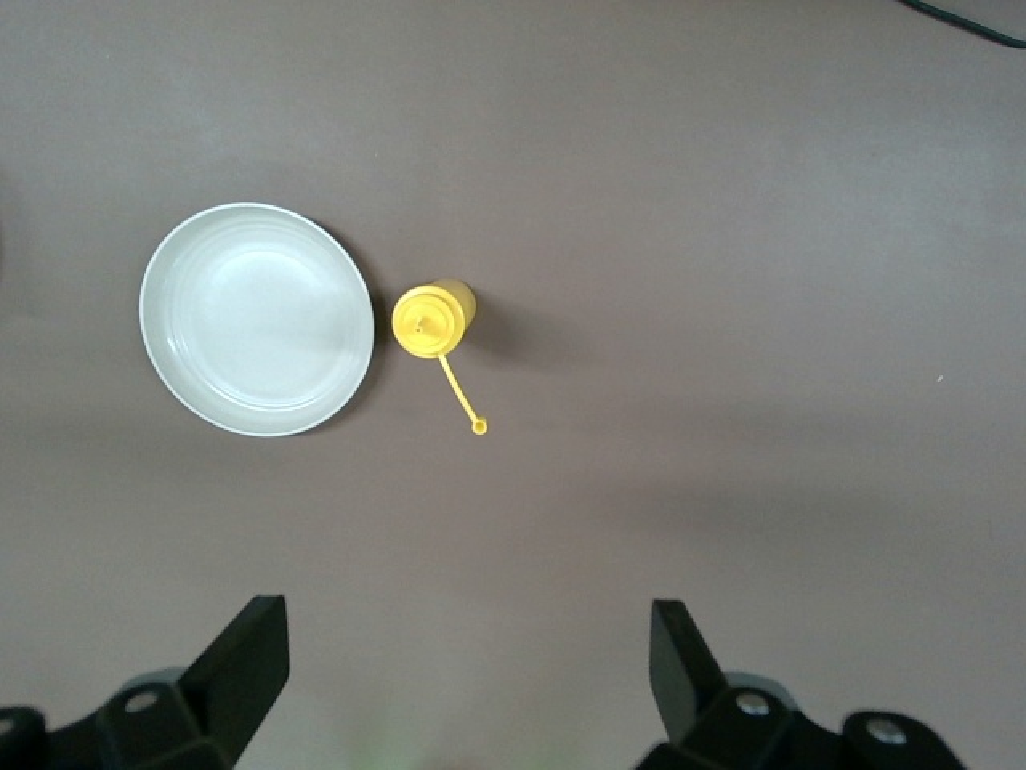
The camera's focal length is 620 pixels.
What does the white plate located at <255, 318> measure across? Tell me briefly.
Roughly 7.8 inches.

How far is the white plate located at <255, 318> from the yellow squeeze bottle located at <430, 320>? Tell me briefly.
Around 9.0 inches.

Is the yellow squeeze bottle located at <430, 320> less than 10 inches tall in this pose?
yes

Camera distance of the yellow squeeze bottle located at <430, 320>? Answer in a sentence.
That's 15.7 inches.

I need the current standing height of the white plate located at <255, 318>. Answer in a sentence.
I'd say 0.8 inches.

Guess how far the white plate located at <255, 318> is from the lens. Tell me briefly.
About 21.4 inches from the camera.

